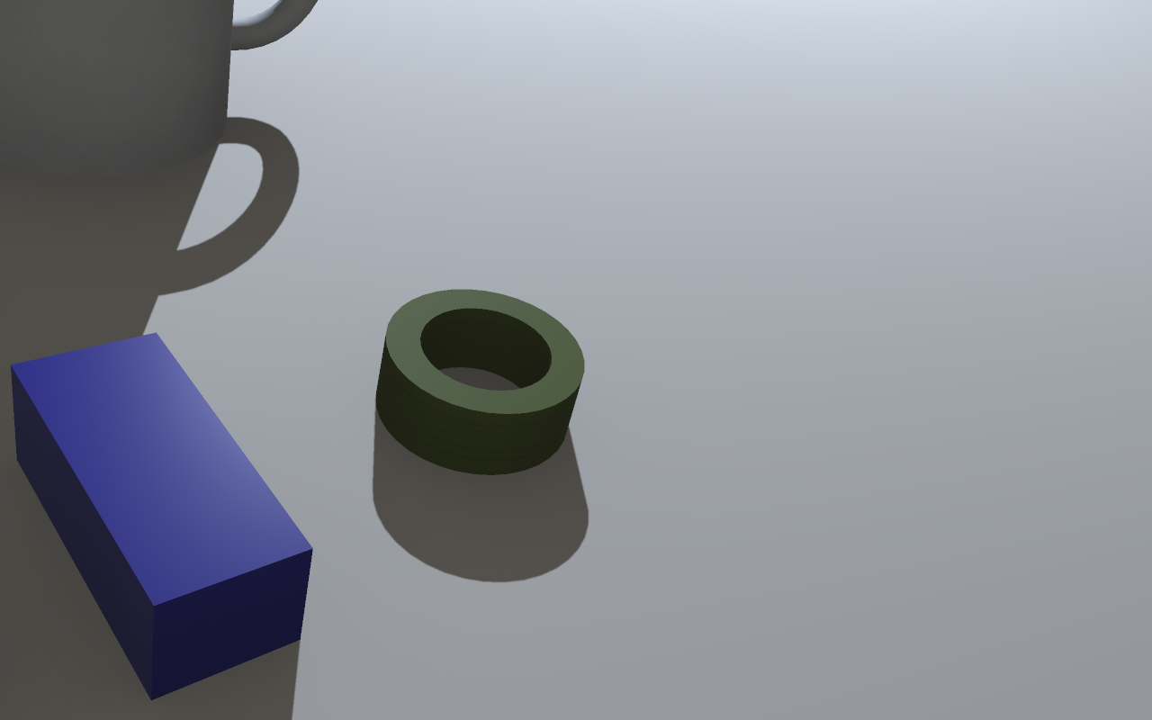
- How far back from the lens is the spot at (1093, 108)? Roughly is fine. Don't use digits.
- five hundred eighty-five millimetres
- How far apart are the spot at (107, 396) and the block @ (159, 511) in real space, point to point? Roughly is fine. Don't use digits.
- thirty-three millimetres
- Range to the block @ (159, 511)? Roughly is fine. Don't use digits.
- two hundred seventeen millimetres
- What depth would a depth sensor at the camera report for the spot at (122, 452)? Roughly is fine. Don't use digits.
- two hundred twenty-seven millimetres
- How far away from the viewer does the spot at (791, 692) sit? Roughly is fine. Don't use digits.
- two hundred fifty-one millimetres
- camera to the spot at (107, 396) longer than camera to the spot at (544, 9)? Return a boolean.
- false
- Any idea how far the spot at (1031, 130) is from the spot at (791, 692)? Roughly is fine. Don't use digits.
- three hundred seventy-five millimetres
